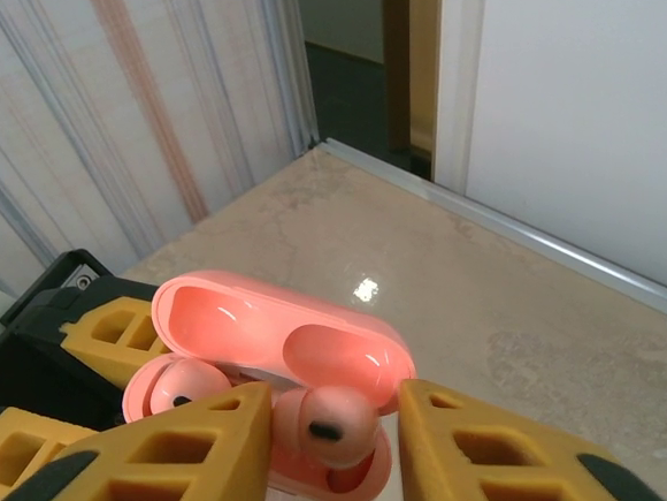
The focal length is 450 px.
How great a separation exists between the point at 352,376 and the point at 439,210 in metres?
0.594

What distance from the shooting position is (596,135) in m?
0.542

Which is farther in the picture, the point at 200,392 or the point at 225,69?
the point at 225,69

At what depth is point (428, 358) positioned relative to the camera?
501mm

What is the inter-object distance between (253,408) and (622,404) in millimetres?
484

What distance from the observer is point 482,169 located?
2.333 feet

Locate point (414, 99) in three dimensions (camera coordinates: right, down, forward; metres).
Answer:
(0.132, -0.245, 0.724)

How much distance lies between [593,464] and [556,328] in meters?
0.497

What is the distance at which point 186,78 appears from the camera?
662mm

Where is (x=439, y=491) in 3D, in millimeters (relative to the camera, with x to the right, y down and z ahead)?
(15, 33, 62)

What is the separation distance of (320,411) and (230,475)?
3.0 cm

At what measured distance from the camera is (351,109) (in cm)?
246.9

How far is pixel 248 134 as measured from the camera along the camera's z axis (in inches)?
31.02

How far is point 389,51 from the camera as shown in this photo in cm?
172.6

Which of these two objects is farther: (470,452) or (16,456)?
(16,456)

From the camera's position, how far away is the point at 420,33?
0.638 meters

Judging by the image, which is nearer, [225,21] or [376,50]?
[225,21]

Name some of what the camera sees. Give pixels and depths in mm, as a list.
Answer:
- tabletop (485,333): 514 mm
